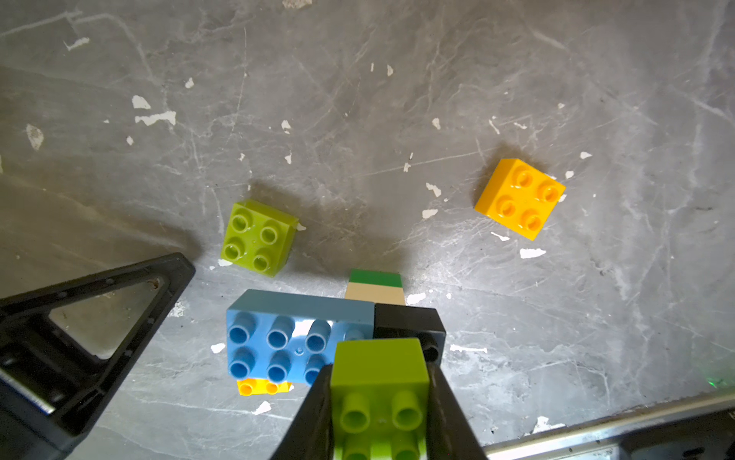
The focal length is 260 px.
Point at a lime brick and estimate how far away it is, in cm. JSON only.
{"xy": [379, 385], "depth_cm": 7.4}
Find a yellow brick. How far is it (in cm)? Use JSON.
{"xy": [521, 195], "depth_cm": 14.1}
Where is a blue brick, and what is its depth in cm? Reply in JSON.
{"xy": [287, 331], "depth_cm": 10.8}
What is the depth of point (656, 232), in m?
0.167
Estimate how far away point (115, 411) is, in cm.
19.0
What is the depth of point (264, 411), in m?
0.192
